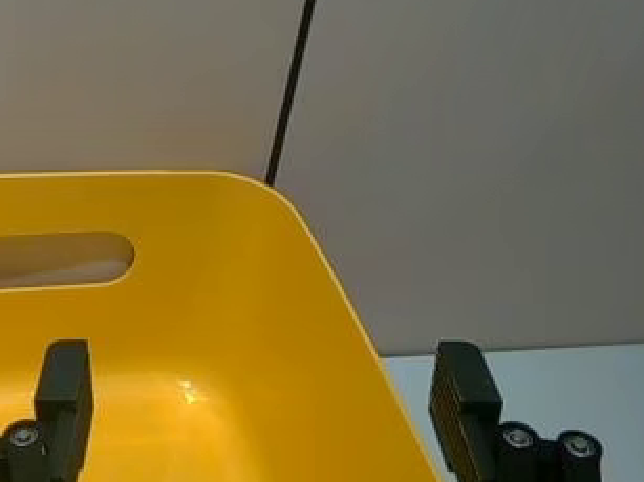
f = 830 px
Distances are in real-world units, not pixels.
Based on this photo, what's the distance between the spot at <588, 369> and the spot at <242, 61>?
28.4 cm
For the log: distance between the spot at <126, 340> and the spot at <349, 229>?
11.7 cm
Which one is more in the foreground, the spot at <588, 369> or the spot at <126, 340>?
the spot at <126, 340>
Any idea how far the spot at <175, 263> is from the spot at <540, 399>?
21.6 cm
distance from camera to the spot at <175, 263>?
36.9 cm
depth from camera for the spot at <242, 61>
31.5 cm
